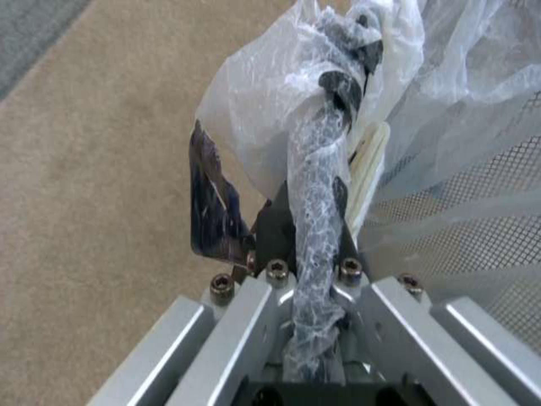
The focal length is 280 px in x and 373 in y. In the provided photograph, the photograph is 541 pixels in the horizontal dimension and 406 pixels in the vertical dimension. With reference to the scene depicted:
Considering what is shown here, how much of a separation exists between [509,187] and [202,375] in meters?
0.214

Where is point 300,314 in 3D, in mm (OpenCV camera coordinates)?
(10, 29, 99)

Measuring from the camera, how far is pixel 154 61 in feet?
1.520

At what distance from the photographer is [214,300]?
9.6cm

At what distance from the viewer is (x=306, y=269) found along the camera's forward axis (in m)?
0.103

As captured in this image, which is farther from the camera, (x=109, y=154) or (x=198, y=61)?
(x=198, y=61)

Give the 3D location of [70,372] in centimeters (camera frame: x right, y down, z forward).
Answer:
(-23.6, 14.6, 31.9)

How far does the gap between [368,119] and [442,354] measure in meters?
0.096

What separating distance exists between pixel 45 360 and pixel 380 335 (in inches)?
15.47

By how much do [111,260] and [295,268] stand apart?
33.8cm

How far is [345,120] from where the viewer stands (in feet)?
0.387

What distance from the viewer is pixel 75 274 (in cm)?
35.0

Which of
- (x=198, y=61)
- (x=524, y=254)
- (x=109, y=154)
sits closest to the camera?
(x=524, y=254)

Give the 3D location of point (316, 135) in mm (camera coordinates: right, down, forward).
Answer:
(19, -22, 115)

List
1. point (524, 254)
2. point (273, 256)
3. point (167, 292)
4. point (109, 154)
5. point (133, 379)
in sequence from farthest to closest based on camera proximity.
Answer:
point (109, 154)
point (167, 292)
point (524, 254)
point (273, 256)
point (133, 379)

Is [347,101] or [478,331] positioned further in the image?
[347,101]

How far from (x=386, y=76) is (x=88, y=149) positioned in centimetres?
42.0

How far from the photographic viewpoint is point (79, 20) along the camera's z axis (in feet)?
1.539

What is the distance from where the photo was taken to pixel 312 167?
11.2 cm

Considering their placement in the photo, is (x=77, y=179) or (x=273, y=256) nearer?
(x=273, y=256)

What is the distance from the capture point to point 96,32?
1.524 ft

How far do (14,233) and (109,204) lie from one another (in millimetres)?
115

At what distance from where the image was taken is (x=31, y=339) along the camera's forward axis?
1.059 ft
